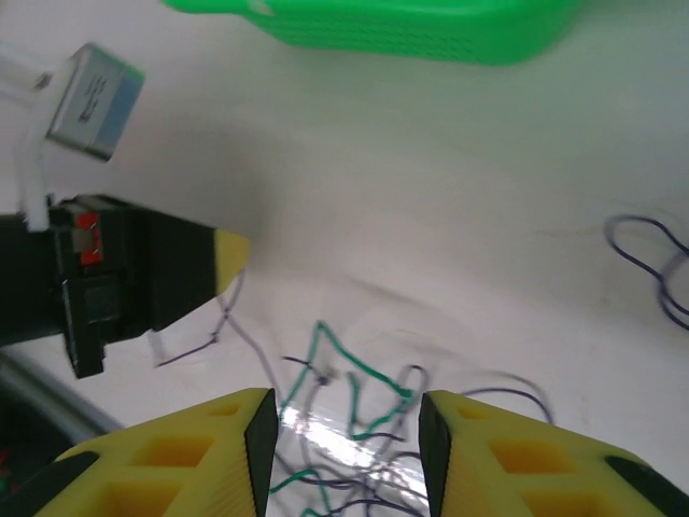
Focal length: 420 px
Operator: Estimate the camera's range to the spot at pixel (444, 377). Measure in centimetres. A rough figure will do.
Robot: 23cm
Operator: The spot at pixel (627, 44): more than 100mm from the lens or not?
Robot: Yes
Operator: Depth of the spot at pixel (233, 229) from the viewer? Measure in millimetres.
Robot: 300mm
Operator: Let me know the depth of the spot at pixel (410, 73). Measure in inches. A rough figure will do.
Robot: 10in
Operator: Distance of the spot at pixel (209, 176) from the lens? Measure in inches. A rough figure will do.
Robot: 12in
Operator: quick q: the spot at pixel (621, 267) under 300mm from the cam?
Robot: Yes
